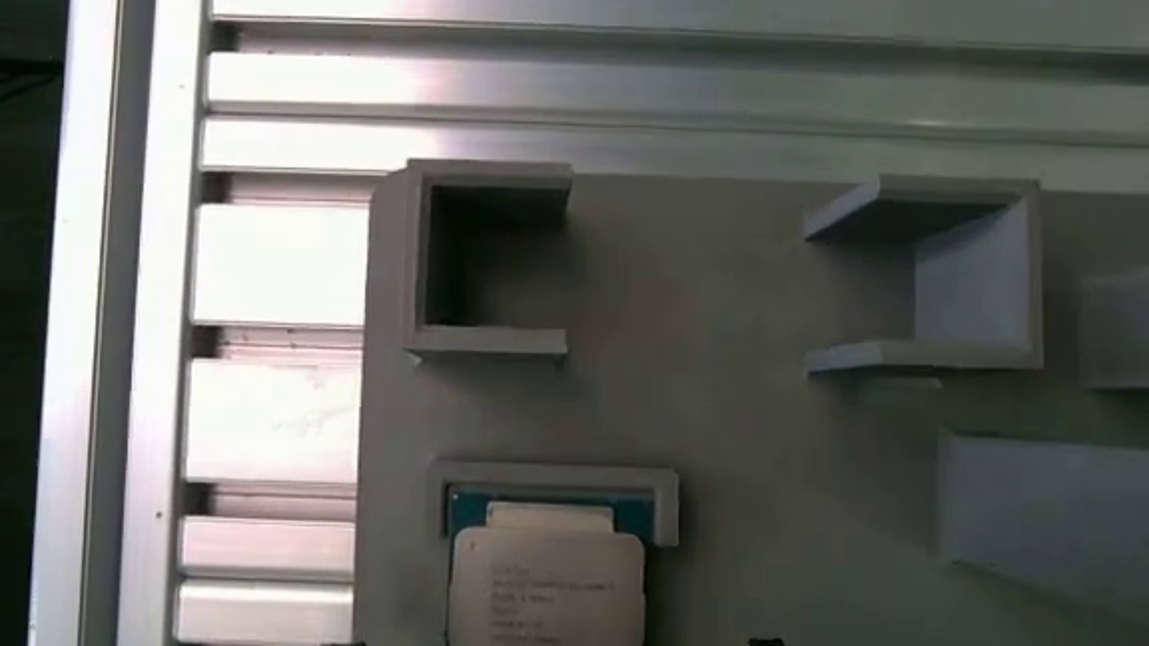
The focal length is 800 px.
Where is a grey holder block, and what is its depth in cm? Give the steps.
Position in the image: (970, 228)
Edges: (921, 177), (924, 371)
Apparent size = sqrt((924 - 921)^2 + (371 - 177)^2) = 194 px
Physical size: about 3.9 cm
Distance from the camera = focal length * physical size / apparent size = 800 * 3.9 / 194 = 16.1 cm
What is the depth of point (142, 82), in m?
0.207
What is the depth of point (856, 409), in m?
0.192
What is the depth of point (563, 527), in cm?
17.8
